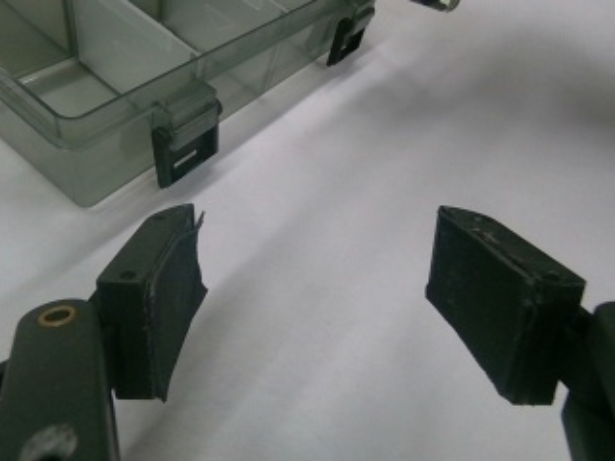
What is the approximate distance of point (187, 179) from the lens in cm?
15.4

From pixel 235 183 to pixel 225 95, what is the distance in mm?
34

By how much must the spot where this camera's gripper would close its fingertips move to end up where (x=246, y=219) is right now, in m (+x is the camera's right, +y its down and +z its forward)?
(-0.023, -0.006, 0.041)

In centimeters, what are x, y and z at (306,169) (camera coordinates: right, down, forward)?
(-0.1, -2.5, 17.6)

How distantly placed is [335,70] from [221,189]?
10.6 cm

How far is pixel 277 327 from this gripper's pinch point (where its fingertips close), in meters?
0.038

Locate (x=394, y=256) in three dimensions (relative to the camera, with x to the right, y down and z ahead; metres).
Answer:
(0.034, 0.010, 0.167)

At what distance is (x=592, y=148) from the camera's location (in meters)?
0.262

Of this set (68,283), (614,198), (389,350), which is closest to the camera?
(68,283)

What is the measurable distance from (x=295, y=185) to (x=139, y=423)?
0.101 meters

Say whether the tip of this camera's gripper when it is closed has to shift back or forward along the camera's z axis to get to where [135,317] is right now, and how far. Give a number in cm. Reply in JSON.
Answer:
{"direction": "back", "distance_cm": 4.5}

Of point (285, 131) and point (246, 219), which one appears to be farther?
point (285, 131)

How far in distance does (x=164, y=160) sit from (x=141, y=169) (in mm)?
15

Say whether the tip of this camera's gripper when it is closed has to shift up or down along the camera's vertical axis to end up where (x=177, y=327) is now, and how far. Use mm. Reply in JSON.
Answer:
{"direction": "down", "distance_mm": 18}

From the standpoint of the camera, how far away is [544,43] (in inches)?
12.71

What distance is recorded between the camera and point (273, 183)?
0.166 m

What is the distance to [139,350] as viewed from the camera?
68 mm

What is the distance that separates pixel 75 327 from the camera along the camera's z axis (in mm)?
61

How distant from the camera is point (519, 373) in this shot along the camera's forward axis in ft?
0.238

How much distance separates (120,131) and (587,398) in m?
0.120

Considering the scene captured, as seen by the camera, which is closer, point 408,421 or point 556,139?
point 408,421

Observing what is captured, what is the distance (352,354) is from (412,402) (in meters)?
0.024

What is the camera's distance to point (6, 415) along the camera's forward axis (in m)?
0.046

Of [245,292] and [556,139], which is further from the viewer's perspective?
[556,139]

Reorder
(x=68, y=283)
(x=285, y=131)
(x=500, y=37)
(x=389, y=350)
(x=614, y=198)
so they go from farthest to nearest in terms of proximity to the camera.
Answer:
1. (x=500, y=37)
2. (x=614, y=198)
3. (x=285, y=131)
4. (x=389, y=350)
5. (x=68, y=283)

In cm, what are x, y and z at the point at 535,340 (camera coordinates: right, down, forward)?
(3.6, 1.8, 7.0)

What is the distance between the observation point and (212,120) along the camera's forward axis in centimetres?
14.0
